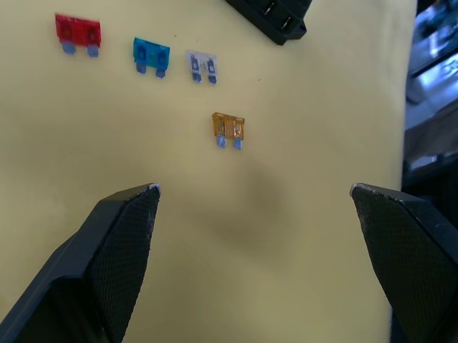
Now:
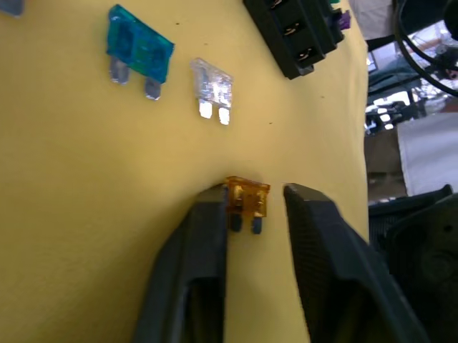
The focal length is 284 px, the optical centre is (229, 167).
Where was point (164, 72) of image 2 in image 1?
[166, 63]
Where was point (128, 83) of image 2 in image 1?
[146, 73]
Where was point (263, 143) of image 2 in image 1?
[250, 93]
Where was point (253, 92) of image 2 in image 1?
[240, 61]
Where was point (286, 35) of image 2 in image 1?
[266, 14]
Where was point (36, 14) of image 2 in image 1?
[101, 53]
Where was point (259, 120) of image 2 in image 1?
[246, 78]
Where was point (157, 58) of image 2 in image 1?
[161, 57]
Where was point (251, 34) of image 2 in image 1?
[238, 23]
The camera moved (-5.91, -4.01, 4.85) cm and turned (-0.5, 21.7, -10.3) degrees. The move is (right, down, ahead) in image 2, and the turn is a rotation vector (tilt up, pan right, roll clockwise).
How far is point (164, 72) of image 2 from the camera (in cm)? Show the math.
In image 1: (166, 63)
Lens distortion: small
With the camera's turn undone = (166, 63) rotated by (0.5, -21.7, 10.3) degrees = (62, 21)
Disparity in x = 62 - 164 = -102 px
Pixels from centre = 62 - 229 = -167 px
Depth = (focal length * move right - pixels from centre * move ahead) / disparity = (284 * (-5.91) - (-167) * 4.85) / (-102) = (-1678.44 - (-809.95)) / (-102) = -868.49 / (-102) = 8.5 cm
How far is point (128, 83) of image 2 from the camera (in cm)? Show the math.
In image 1: (146, 73)
Lens distortion: small
With the camera's turn undone = (146, 73) rotated by (0.5, -21.7, 10.3) degrees = (32, 24)
Disparity in x = 32 - 128 = -96 px
Pixels from centre = 32 - 229 = -197 px
Depth = (focal length * move right - pixels from centre * move ahead) / disparity = (284 * (-5.91) - (-197) * 4.85) / (-96) = (-1678.44 - (-955.45)) / (-96) = -722.99 / (-96) = 7.5 cm
